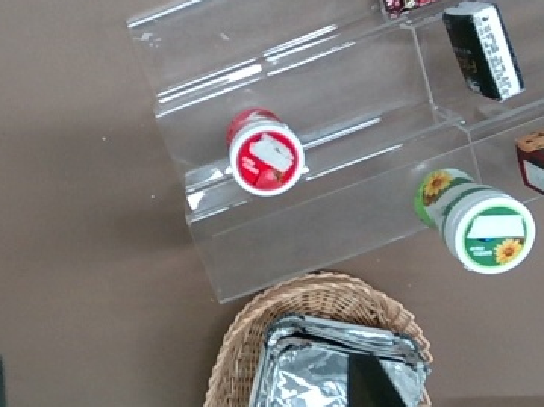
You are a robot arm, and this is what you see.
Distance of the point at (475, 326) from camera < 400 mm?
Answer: No
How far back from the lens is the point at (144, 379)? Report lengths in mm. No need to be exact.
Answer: 649 mm
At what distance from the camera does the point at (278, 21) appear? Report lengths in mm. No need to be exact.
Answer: 542 mm
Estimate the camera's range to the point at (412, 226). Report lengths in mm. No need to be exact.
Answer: 498 mm
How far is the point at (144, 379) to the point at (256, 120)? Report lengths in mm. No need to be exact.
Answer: 355 mm
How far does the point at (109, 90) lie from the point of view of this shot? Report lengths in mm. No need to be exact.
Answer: 550 mm
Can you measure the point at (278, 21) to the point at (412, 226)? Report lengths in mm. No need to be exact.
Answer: 217 mm
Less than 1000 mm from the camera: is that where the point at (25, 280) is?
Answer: Yes
